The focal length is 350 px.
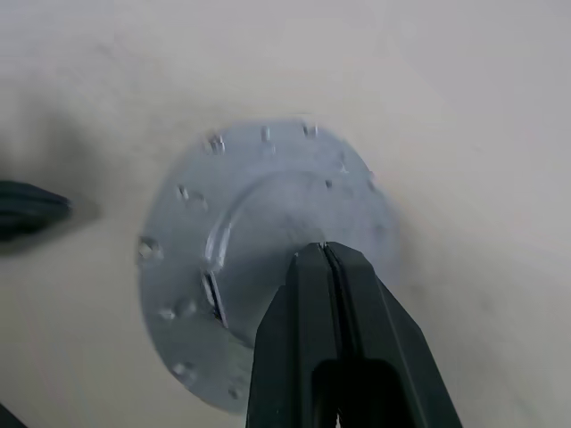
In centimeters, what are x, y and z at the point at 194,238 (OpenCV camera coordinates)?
(-2.4, 0.6, 9.8)

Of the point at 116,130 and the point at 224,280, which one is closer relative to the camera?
the point at 224,280

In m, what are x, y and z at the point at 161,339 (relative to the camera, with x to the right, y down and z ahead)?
(-0.031, 0.033, 0.093)

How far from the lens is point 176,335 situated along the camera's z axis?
9.3 centimetres

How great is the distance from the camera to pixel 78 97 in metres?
0.197

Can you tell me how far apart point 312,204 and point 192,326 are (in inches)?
1.93

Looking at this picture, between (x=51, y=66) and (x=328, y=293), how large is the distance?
0.223 m

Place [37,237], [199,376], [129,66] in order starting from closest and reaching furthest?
[199,376], [37,237], [129,66]

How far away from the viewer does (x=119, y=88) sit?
20.3cm

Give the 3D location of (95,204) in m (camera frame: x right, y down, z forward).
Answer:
(-0.089, -0.005, 0.169)

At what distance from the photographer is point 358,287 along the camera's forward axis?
7.0 cm

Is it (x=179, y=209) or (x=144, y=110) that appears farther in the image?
(x=144, y=110)

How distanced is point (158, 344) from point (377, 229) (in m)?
0.075

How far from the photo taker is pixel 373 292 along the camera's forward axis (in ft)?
0.225

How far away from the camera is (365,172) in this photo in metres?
0.119

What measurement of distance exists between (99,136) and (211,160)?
114 mm

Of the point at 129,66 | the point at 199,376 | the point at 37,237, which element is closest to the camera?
the point at 199,376

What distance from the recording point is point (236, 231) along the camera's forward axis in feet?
0.329

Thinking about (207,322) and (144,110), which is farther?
(144,110)

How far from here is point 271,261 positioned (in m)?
0.100

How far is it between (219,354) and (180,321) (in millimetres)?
14

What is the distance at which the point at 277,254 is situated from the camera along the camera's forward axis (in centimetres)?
10.1
